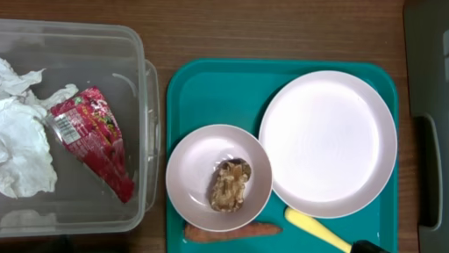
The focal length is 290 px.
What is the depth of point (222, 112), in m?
0.366
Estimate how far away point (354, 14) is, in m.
0.388
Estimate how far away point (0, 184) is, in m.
0.311
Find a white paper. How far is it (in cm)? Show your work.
Pixel: (9, 112)
Edge pixels: (0, 191), (28, 73)
Apparent size = √((28 - 0)² + (191 - 73)²) = 121 px
Actual size ≈ 13.3 cm
Distance = focal length × actual size / apparent size = 290 × 13.3 / 121 = 31.9 cm
